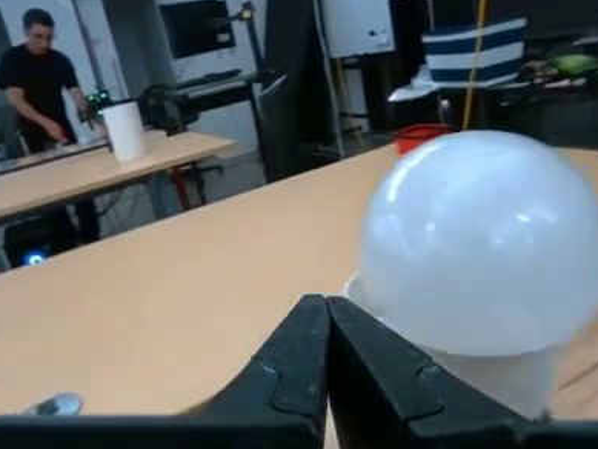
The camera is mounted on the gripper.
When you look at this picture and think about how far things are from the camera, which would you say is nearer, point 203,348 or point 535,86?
point 203,348
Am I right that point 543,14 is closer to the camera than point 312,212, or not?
no
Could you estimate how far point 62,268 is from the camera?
1.00 metres
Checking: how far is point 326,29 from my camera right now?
3.70 metres
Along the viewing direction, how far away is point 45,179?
2.20 metres
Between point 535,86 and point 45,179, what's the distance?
2.09 metres
